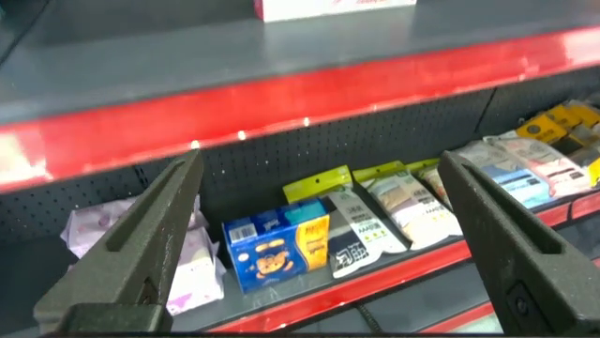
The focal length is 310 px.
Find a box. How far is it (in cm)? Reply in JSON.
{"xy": [276, 238], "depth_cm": 47.4}
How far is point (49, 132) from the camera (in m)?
0.208
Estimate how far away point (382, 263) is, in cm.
57.8
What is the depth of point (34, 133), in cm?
20.6
